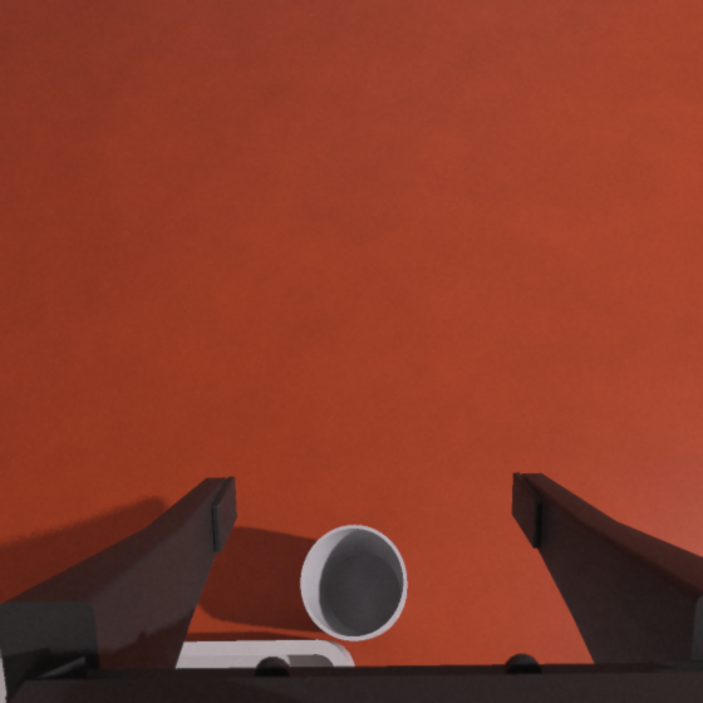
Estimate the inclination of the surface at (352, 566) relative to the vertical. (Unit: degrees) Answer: 90°
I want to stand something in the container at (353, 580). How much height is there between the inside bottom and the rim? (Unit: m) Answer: 0.057 m
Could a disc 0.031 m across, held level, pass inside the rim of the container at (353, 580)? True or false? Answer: true
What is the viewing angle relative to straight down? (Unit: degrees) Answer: 29°
